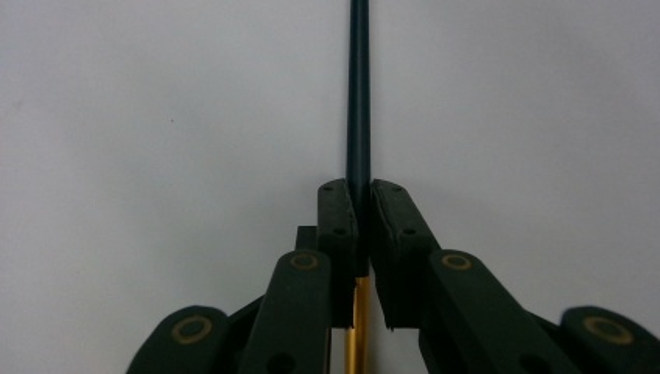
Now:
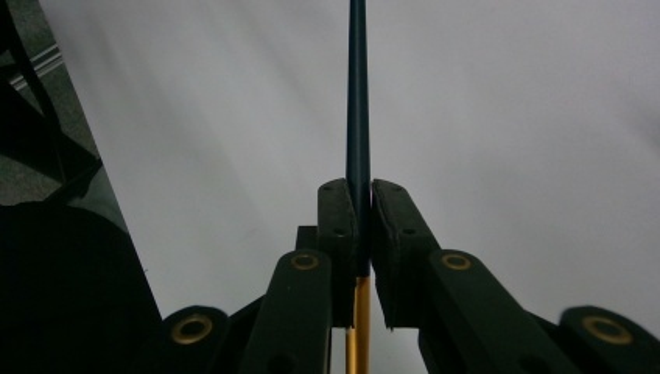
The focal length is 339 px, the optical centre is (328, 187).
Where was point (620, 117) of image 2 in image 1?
out of view
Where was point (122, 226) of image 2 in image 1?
out of view
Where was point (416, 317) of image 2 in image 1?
on the gripper
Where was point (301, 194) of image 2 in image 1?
[95, 27]
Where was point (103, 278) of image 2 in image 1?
out of view
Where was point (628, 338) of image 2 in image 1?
on the gripper
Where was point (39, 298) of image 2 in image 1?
out of view
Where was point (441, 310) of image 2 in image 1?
on the gripper
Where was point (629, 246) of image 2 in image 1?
[634, 49]
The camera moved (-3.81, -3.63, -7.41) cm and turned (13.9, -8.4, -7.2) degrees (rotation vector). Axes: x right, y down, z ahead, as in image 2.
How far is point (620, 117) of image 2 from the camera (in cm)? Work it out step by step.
Same point in image 1: out of view, so can't triangulate
Estimated depth ≈ 19.1 cm
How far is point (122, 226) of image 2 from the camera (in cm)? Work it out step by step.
Same point in image 1: out of view, so can't triangulate
Estimated depth ≈ 31.1 cm
